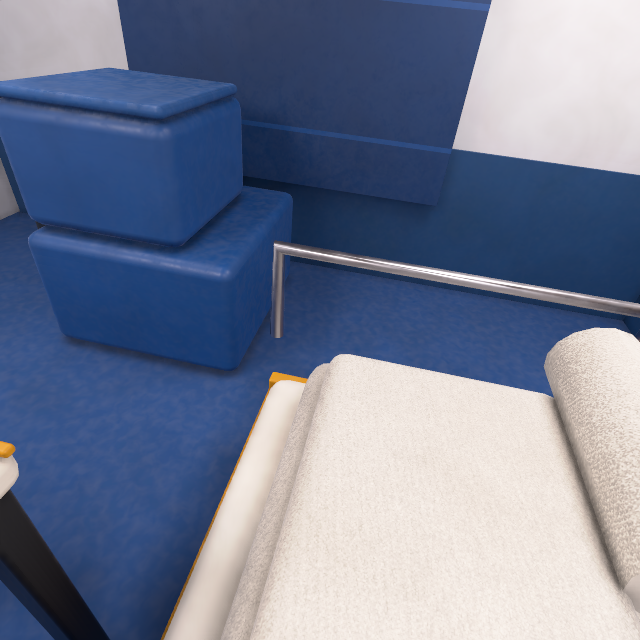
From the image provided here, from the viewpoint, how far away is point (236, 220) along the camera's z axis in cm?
192.7

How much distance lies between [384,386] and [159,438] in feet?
3.400

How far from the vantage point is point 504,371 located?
2.062 meters

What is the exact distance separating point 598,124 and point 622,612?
2.269 m

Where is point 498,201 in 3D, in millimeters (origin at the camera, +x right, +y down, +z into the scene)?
(1004, -667, 2290)

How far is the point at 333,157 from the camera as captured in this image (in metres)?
2.273

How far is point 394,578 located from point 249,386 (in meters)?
1.286

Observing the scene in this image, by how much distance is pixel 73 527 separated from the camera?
4.214ft

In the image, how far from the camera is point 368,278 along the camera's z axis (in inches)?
105.93

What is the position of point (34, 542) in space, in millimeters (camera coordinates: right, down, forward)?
(-463, 361, 660)

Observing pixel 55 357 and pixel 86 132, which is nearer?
pixel 86 132

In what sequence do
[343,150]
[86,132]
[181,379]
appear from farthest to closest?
[343,150] → [181,379] → [86,132]

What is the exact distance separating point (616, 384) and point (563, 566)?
377mm

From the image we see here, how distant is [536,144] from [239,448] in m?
2.147

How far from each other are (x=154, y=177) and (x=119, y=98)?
26.8 centimetres

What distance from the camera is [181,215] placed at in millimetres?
1563

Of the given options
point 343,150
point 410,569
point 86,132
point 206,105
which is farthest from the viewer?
point 343,150

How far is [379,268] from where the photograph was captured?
3.436 feet

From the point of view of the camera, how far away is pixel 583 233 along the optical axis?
2295mm

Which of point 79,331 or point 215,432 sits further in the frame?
point 79,331

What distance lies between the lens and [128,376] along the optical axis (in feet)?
5.951

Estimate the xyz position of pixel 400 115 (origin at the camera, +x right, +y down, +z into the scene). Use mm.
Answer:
(413, -1048, 2086)
